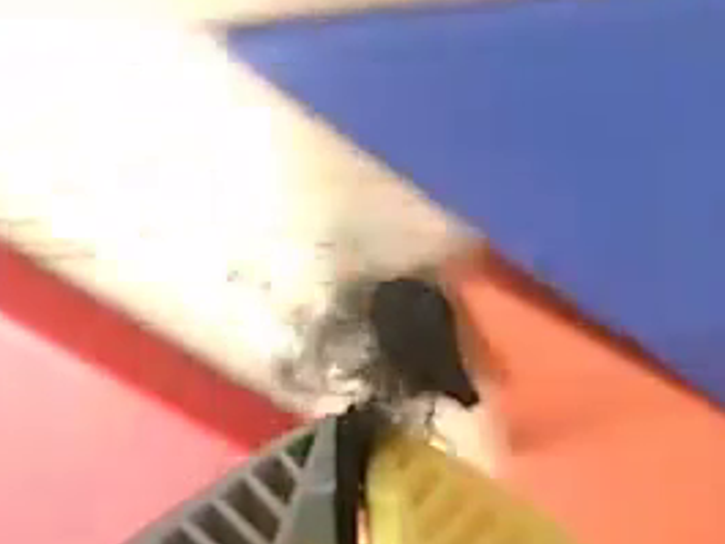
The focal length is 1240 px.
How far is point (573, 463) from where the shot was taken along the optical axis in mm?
124

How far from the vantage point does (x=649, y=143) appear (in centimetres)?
10.1

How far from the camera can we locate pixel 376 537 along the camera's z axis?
0.116 m

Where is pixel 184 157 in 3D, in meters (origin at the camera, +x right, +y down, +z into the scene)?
(-0.015, -0.010, 0.108)

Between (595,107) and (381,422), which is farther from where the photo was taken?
(381,422)

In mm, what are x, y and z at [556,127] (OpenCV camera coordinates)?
(16, -12, 101)

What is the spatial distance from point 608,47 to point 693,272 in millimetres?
23

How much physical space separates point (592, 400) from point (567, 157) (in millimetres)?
28

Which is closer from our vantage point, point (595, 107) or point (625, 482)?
point (595, 107)

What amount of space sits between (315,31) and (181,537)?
43 mm

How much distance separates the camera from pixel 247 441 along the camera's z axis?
0.127m

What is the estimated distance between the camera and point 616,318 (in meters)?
0.113

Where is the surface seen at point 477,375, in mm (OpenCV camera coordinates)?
(11, 10, 118)

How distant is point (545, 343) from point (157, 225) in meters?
0.037

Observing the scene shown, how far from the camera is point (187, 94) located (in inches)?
4.11

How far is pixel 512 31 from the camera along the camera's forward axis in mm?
96

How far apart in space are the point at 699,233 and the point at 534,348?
19 millimetres

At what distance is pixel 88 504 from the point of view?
0.134m

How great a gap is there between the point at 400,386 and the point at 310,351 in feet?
0.033

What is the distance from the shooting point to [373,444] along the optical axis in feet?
0.391
